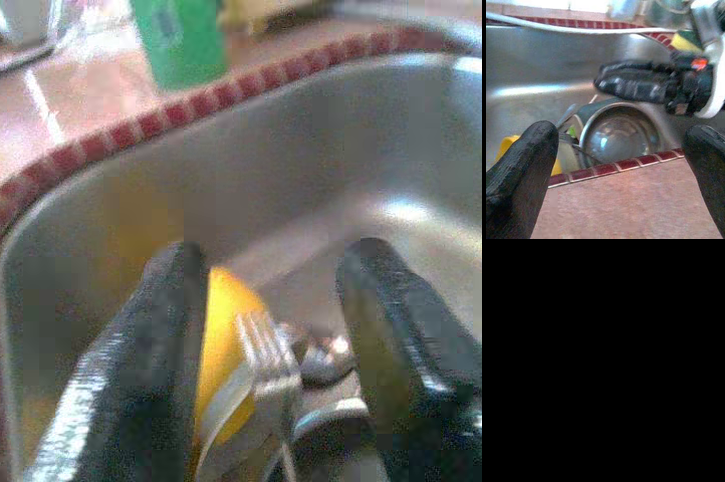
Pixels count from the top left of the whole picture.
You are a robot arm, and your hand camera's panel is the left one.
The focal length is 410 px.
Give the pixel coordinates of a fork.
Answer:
[264,362]

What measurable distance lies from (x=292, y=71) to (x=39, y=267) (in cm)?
21.0

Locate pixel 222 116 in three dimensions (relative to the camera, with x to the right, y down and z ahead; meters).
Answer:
(-0.013, -0.086, 0.278)

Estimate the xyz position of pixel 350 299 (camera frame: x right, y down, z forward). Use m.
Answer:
(0.024, 0.013, 0.090)

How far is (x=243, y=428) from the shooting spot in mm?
193

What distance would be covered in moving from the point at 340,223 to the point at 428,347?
0.300m

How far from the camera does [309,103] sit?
0.301 meters

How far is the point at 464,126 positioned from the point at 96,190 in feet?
0.813

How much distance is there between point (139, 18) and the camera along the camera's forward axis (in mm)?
258

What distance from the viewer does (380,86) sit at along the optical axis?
0.292 metres

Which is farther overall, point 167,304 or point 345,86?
point 345,86

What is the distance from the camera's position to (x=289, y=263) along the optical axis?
341mm

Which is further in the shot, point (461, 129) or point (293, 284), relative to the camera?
point (293, 284)

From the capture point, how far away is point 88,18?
0.449 m

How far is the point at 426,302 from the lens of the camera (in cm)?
7.0

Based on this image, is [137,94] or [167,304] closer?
[167,304]

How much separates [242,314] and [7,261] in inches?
4.69

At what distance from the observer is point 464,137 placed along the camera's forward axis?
276 mm
